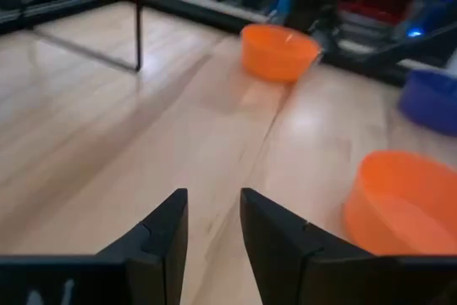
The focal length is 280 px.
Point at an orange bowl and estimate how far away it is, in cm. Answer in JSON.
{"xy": [282, 63], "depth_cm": 38.0}
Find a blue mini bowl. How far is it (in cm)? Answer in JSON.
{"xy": [430, 97], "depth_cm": 35.2}
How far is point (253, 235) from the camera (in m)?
0.088
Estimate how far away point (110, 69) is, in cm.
36.5
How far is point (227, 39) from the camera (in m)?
0.512
